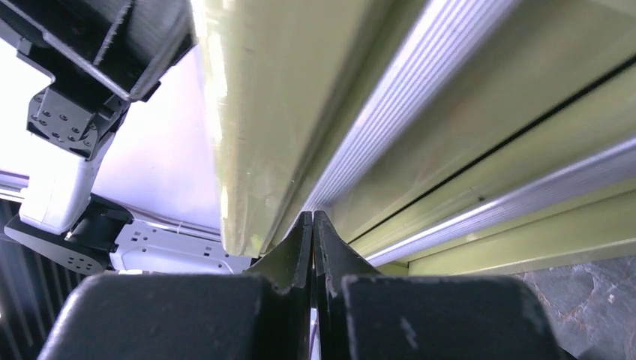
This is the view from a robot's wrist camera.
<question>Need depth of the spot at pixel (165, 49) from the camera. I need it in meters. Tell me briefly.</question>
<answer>In this image, the depth of the spot at pixel (165, 49) is roughly 0.155 metres.</answer>
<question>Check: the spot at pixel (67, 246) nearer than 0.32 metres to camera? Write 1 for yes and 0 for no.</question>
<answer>0</answer>
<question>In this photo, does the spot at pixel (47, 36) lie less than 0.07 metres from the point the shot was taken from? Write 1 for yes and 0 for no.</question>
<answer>0</answer>
